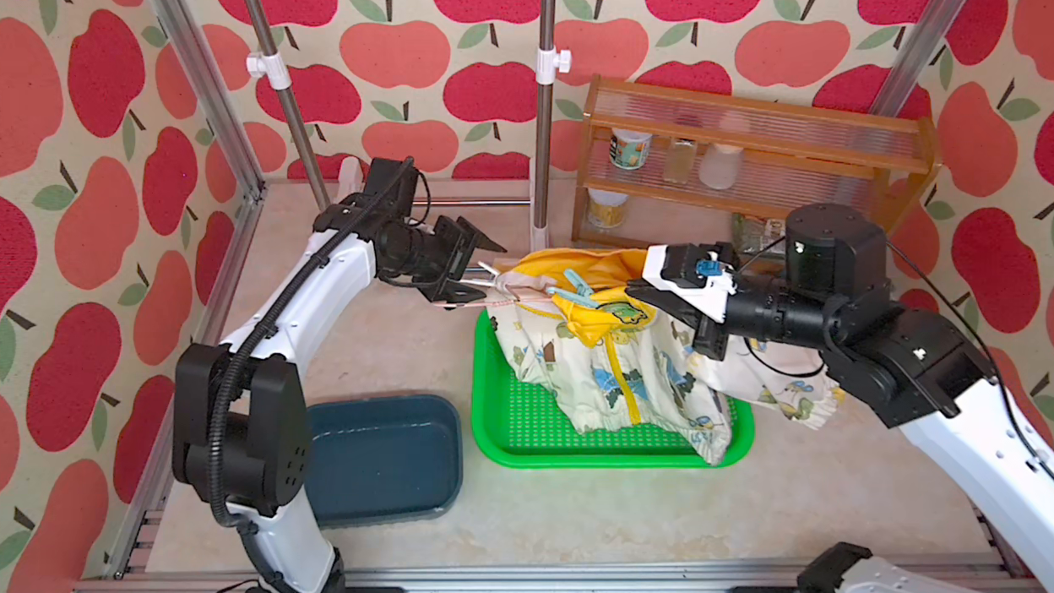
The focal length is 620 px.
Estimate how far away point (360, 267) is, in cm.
61.6
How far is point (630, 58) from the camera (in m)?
1.077
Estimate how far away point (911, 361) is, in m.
0.448
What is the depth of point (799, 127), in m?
0.932
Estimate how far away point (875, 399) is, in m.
0.457
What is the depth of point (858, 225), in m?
0.477
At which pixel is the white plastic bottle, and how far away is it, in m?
(720, 164), 1.008 m
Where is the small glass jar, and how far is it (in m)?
(681, 149), 0.970 m
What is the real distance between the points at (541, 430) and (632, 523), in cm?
17.5
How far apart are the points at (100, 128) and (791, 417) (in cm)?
92.3
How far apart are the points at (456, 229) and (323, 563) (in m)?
0.396
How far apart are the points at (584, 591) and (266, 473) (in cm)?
49.4
